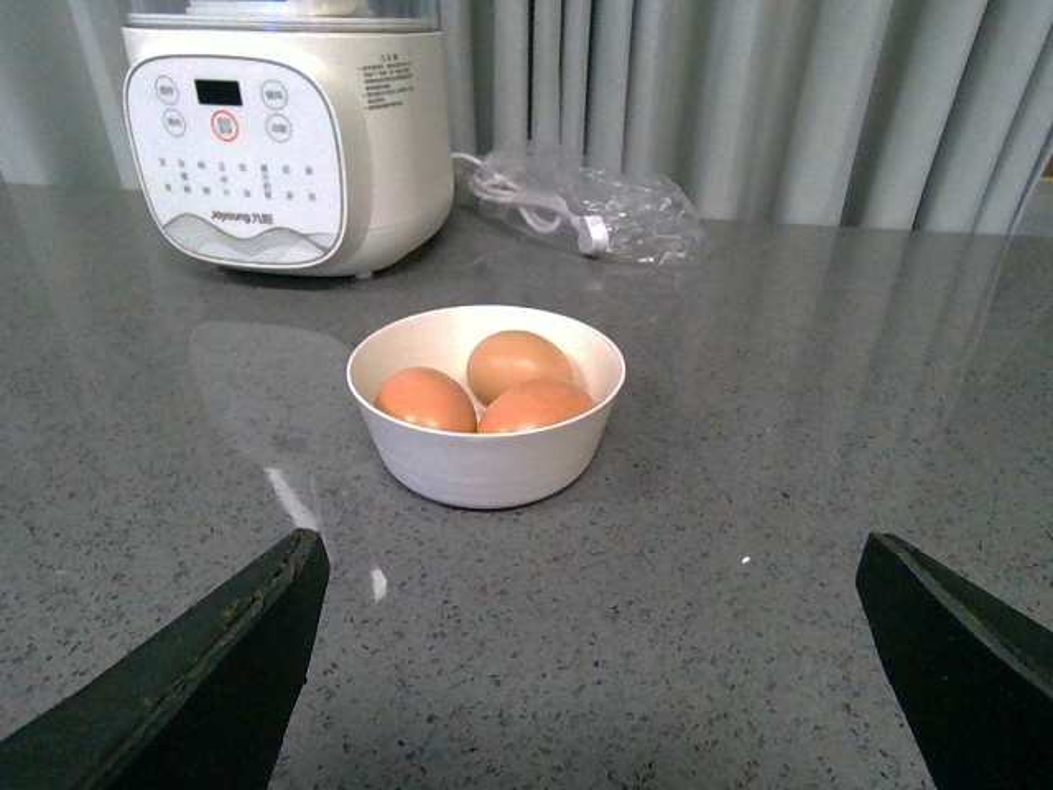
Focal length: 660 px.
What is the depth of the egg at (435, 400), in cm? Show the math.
Real size ≈ 4.0 cm
Edge pixels: (385, 383), (474, 413)
Size in the image = sqrt((474 - 385)^2 + (413 - 383)^2) = 94 px
Depth = focal length * real size / size in the image = 660 * 4.0 / 94 = 28.1 cm
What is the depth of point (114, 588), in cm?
23.2
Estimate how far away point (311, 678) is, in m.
0.202
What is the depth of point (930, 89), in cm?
60.1
